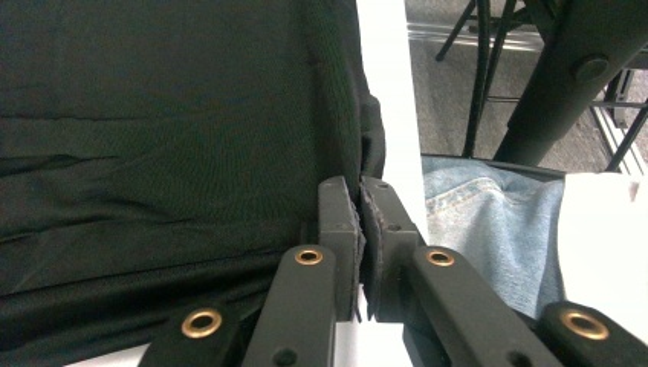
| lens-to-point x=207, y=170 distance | 15 cm |
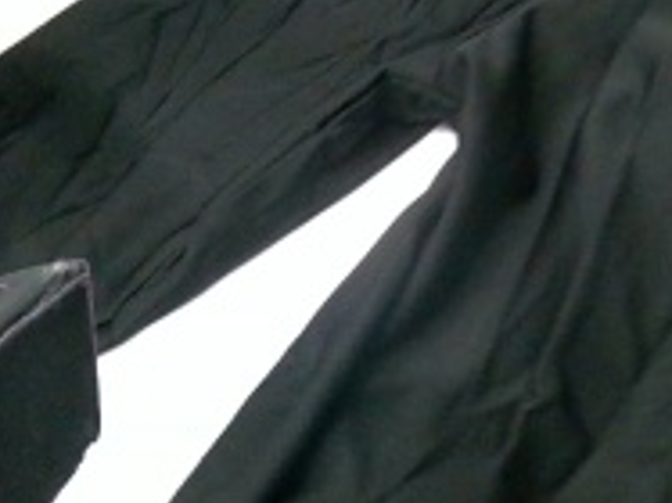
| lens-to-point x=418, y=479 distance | 16 cm |
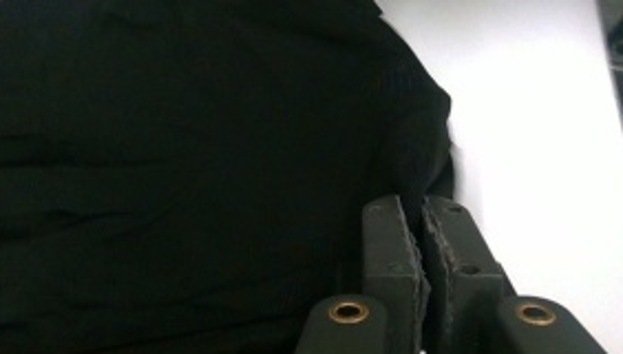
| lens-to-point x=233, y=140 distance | 18 cm |
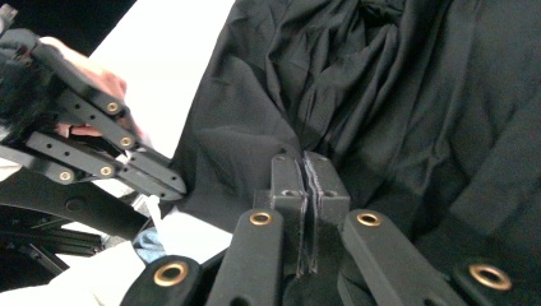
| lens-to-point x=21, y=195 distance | 38 cm |
